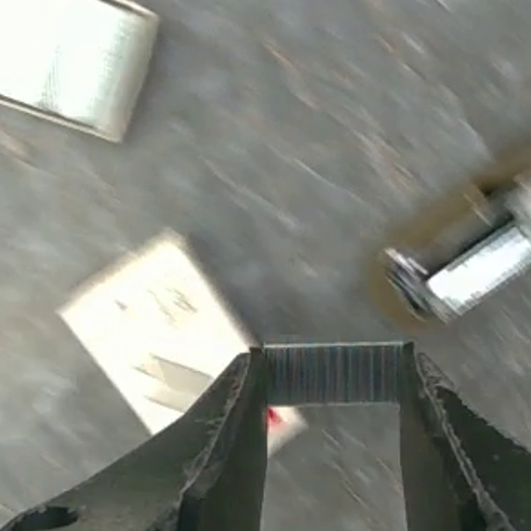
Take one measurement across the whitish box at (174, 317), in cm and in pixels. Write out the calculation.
Actual size ≈ 3.1 cm
Endpoints: (105, 371), (213, 288)
Apparent size = √((213 - 105)² + (371 - 288)²) = 136 px
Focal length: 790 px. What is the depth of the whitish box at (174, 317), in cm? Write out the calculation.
Depth = focal length × actual size / apparent size = 790 × 3.1 / 136 = 18.0 cm
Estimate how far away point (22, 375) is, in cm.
18.8
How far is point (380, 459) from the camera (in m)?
0.215
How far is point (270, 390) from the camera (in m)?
0.140
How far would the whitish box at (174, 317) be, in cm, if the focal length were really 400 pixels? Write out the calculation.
Depth = focal length × actual size / apparent size = 400 × 3.1 / 136 = 9.1 cm
